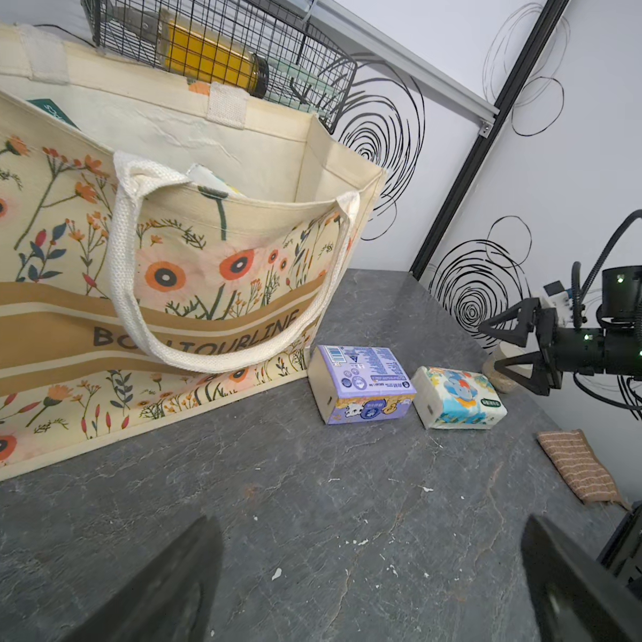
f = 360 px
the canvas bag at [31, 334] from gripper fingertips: 31.1 cm
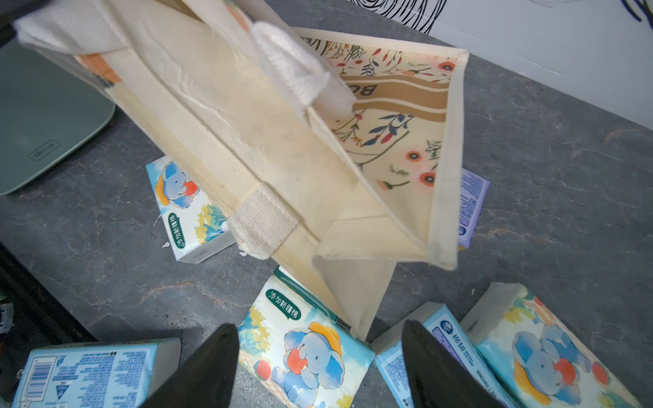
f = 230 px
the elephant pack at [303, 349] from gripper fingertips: 17.5 cm
